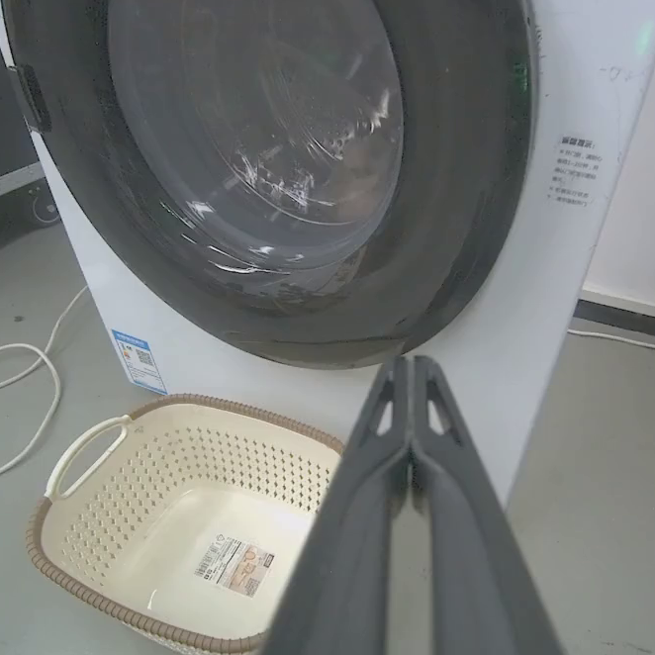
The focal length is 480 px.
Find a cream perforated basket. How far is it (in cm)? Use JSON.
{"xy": [165, 538], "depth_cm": 60.4}
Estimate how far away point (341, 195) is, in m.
0.449
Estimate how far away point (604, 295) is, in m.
0.964
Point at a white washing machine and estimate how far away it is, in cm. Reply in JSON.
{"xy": [332, 155], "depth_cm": 42.9}
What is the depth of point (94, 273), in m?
0.635
